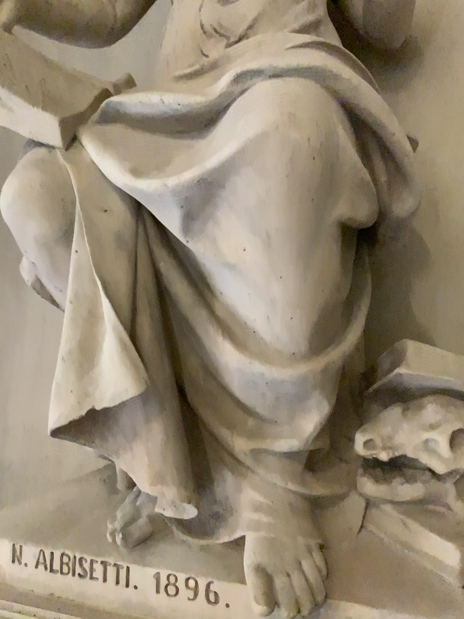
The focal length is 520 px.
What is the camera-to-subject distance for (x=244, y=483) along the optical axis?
4.35 feet

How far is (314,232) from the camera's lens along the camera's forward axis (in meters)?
1.08

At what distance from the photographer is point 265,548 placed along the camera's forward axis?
121 centimetres

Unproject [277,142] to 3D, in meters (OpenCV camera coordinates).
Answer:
(0.09, -0.32, 1.00)

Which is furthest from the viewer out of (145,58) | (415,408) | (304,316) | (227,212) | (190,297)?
(145,58)

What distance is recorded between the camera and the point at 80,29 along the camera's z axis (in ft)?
6.00

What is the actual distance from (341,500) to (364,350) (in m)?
0.84

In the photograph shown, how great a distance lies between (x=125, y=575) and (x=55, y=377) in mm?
569

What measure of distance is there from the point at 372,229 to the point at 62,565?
4.14 ft

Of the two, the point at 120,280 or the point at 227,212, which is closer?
the point at 227,212

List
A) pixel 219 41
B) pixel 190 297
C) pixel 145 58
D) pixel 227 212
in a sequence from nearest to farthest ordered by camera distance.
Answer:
pixel 227 212, pixel 190 297, pixel 219 41, pixel 145 58

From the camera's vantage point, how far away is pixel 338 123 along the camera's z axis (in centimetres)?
112

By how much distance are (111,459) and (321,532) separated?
586 millimetres

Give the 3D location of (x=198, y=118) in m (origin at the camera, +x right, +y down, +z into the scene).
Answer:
(-0.08, -0.45, 1.23)

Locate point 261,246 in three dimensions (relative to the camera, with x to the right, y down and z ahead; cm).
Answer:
(6, -13, 108)

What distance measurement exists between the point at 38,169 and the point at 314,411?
0.89 m

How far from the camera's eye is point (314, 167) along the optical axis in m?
1.04

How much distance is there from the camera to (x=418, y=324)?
205 centimetres

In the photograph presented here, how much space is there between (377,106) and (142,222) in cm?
61

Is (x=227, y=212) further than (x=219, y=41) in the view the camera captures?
No

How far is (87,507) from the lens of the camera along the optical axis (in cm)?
153

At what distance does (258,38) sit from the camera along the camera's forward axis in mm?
1538

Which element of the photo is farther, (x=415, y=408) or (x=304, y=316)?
(x=415, y=408)
